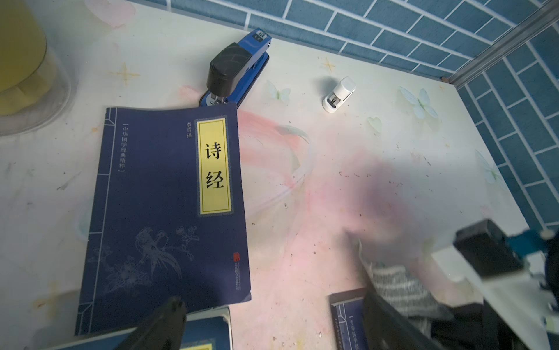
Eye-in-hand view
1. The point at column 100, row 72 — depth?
8.4 inches.
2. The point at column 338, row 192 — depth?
10.7 inches.
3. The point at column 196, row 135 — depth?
7.9 inches.
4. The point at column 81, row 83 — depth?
8.0 inches.
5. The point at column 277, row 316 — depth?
7.7 inches.
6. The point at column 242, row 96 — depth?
10.3 inches.
